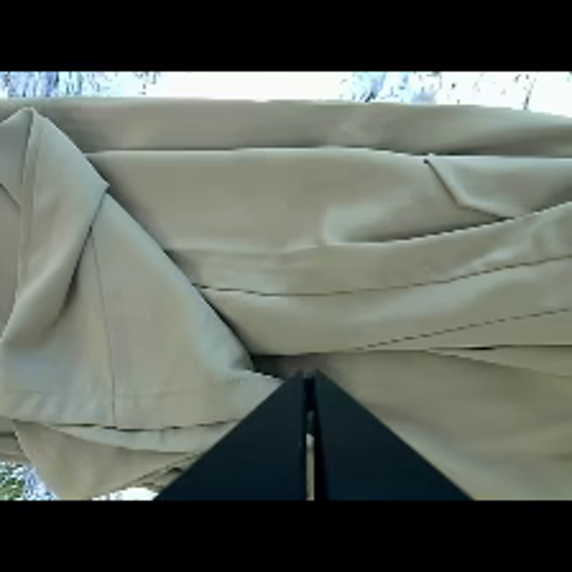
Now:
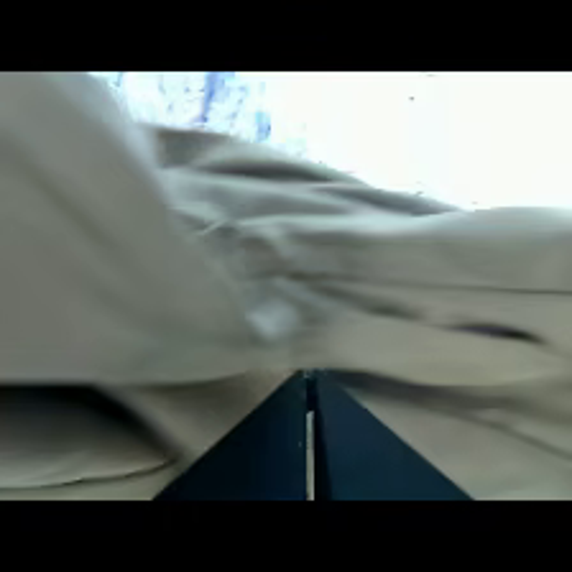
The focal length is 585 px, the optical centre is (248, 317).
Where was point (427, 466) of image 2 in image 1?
on the gripper
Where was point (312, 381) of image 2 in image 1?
on the gripper
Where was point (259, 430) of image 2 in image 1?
on the gripper
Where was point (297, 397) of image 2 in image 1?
on the gripper
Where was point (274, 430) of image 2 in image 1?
on the gripper
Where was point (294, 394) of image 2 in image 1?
on the gripper
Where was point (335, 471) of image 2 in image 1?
on the gripper
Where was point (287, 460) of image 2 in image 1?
on the gripper
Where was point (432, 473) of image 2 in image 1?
on the gripper
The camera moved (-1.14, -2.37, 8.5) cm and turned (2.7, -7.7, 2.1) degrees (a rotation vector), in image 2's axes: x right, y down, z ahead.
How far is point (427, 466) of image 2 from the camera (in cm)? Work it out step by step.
Match in image 1: it moves with the camera, so can't triangulate
Estimated depth ≈ 10.9 cm
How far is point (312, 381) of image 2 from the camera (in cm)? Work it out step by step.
Match in image 1: it moves with the camera, so can't triangulate
Estimated depth ≈ 15.6 cm
